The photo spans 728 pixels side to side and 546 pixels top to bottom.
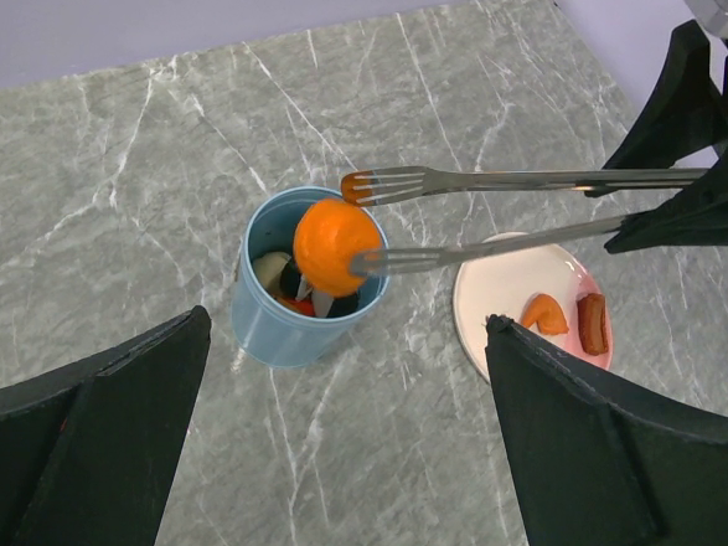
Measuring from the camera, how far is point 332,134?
57.8 cm

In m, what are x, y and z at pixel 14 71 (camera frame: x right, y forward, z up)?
(-0.344, 0.470, 0.198)

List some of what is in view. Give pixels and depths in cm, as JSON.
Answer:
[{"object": "plate", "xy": [491, 300], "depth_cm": 55.0}, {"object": "light-blue lunch box", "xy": [295, 325], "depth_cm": 33.6}, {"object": "orange round", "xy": [336, 245], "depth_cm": 30.1}]

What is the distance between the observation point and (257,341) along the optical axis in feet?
1.371

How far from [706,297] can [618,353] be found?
0.661ft

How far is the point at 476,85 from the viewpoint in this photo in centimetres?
68.9

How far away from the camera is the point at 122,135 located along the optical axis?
1.626 ft

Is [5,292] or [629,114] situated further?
[629,114]

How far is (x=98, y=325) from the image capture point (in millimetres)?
424

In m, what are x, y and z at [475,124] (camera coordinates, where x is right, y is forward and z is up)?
(0.152, 0.658, 0.202)

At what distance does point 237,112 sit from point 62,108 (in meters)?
0.174

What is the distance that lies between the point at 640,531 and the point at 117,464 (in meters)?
0.093

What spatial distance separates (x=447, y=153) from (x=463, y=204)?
0.074 metres

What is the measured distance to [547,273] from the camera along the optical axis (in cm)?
58.9

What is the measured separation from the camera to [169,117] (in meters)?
0.520

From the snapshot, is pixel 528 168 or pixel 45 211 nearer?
pixel 45 211

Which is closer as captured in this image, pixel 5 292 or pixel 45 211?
pixel 5 292

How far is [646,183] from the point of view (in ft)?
1.000
